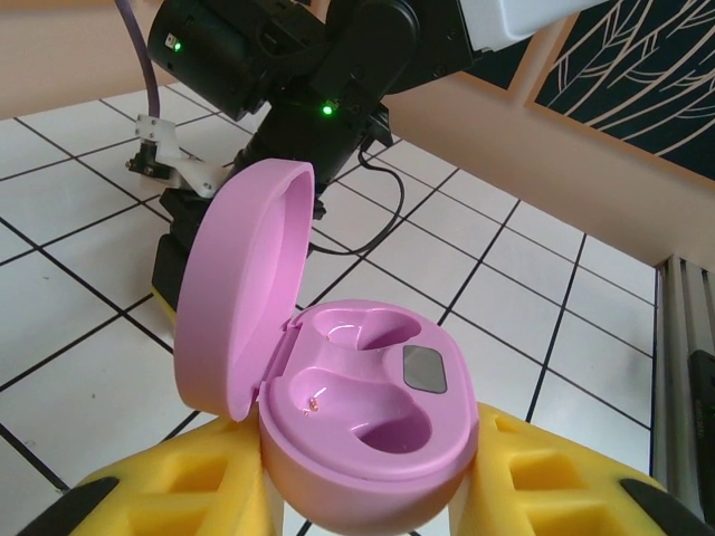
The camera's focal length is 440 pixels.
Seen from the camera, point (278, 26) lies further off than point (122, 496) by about 16.3 cm.
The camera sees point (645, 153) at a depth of 59.1 cm.
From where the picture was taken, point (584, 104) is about 59.9 cm away.
